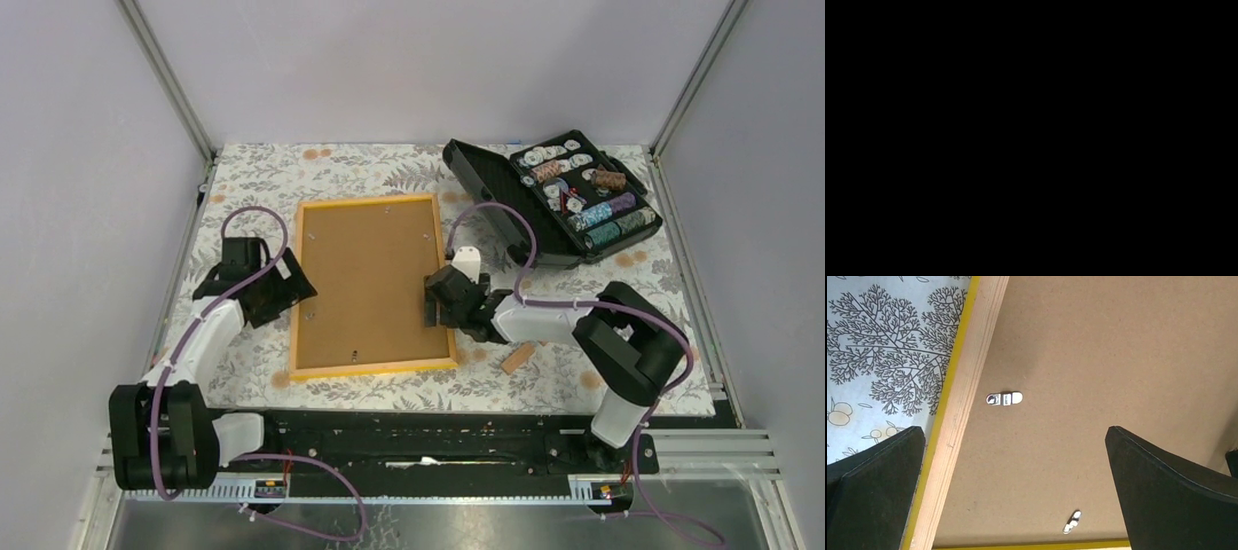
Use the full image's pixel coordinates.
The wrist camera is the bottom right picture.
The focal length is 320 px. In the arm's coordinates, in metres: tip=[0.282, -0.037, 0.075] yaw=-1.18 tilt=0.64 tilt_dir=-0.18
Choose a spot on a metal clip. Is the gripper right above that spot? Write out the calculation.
Metal clip: at (1005, 399)
Going straight down, the gripper lands at: (983, 390)
Offset right in the picture ≈ 0.016 m
Offset up in the picture ≈ -0.009 m
Picture right, in the arm's axes = (cos(yaw), sin(yaw)) = (cos(-1.18), sin(-1.18)) = (0.381, -0.925)
Picture up, in the arm's axes = (-sin(yaw), cos(yaw)) = (0.925, 0.381)
Move = offset right × picture right + offset up × picture up = 0.016 × (0.381, -0.925) + (-0.009) × (0.925, 0.381) = (-0.002, -0.018) m
New position = tip + move = (0.282, -0.037) + (-0.002, -0.018) = (0.280, -0.055) m
Distance to move = √((-0.002)² + (-0.018)²) = 0.018 m
Lined up (within 0.02 m)? 0.018 < 0.02, so yes
